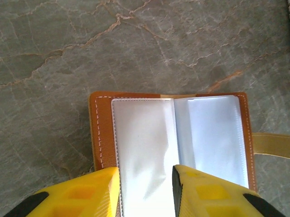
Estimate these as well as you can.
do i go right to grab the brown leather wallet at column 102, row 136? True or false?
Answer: False
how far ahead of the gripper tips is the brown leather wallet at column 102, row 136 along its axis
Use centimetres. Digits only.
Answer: 1.0
